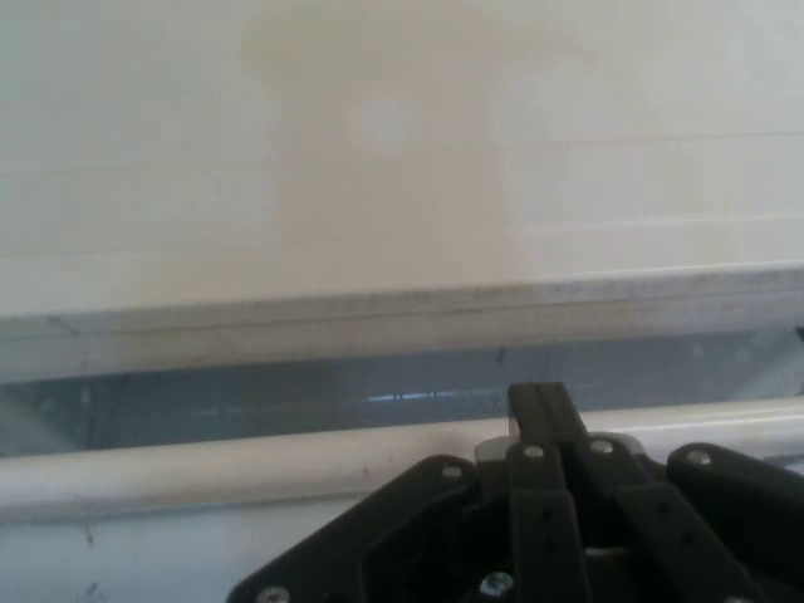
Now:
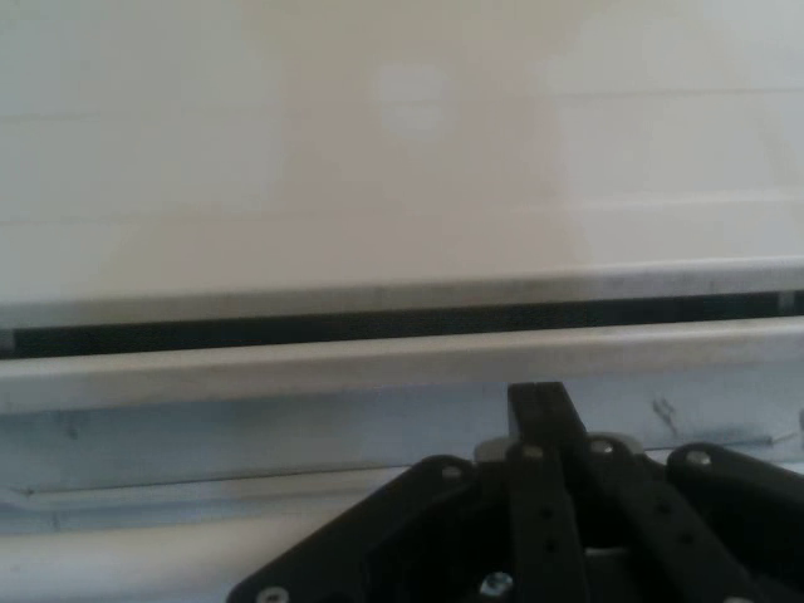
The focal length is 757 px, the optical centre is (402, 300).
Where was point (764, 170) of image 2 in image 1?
[673, 200]
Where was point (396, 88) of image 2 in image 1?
[384, 142]
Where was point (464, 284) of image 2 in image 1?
[438, 292]
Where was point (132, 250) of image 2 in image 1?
[182, 271]
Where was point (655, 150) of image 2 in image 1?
[587, 186]
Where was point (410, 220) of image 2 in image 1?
[395, 244]
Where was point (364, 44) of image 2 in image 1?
[359, 108]
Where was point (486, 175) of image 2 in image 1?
[455, 208]
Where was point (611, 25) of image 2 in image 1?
[553, 89]
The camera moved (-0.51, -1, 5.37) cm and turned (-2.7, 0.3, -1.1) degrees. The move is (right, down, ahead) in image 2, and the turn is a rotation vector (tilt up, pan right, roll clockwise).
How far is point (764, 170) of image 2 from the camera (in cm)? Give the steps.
Match in image 1: (673, 200)
Lens distortion: small
Corrected for the turn = (673, 200) rotated by (2.7, -0.3, 1.1) degrees = (673, 169)
Parallax in x = 673 - 764 = -91 px
Pixels from centre = 673 - 402 = 271 px
Depth = (focal length * move right - pixels from centre * move ahead) / parallax = (757 * (-0.51) - 271 * 5.37) / (-91) = (-386.07 - 1455.27) / (-91) = -1841.34 / (-91) = 20.2 cm
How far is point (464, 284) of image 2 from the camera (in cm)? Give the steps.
Match in image 1: (438, 292)
Lens distortion: small
Corrected for the turn = (438, 292) rotated by (2.7, -0.3, 1.1) degrees = (435, 257)
Parallax in x = 435 - 464 = -29 px
Pixels from centre = 435 - 402 = 33 px
Depth = (focal length * move right - pixels from centre * move ahead) / parallax = (757 * (-0.51) - 33 * 5.37) / (-29) = (-386.07 - 177.21) / (-29) = -563.28 / (-29) = 19.4 cm
